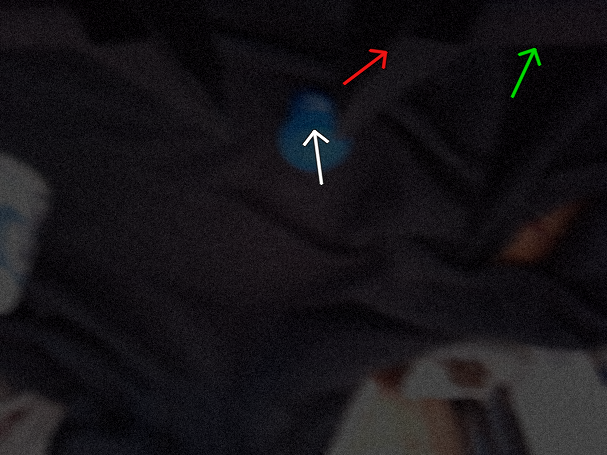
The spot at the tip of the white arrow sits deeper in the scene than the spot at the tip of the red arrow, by 11.7 cm.
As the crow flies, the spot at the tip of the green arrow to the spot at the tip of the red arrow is 16.6 cm.
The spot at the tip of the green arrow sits 21.0 cm from the camera.
